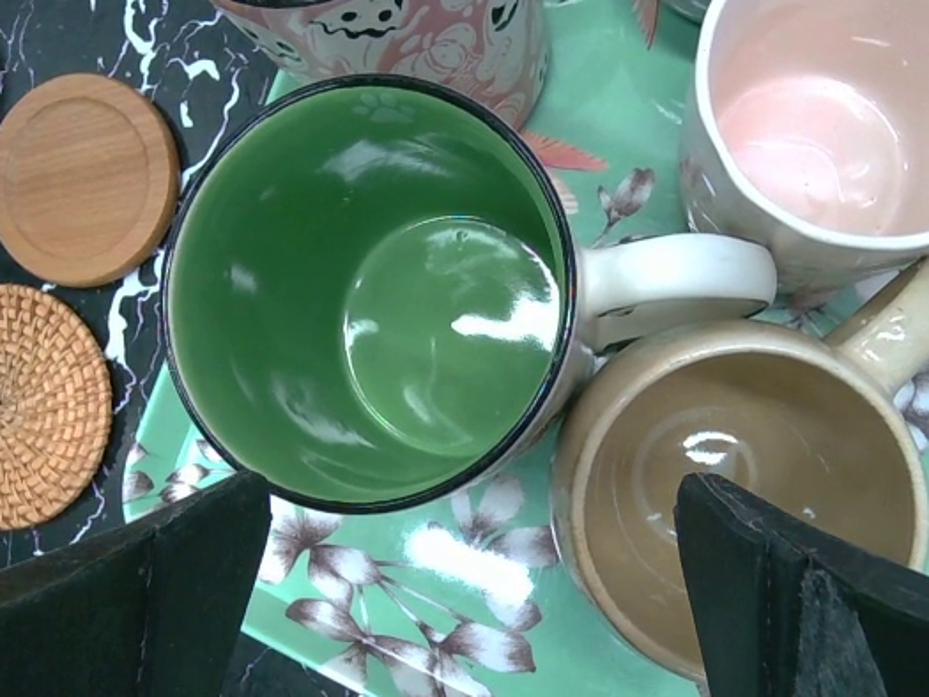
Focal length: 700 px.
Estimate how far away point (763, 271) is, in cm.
17.5
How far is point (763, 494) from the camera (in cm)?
23.4
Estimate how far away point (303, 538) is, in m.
0.280
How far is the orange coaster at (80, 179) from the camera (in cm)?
29.7
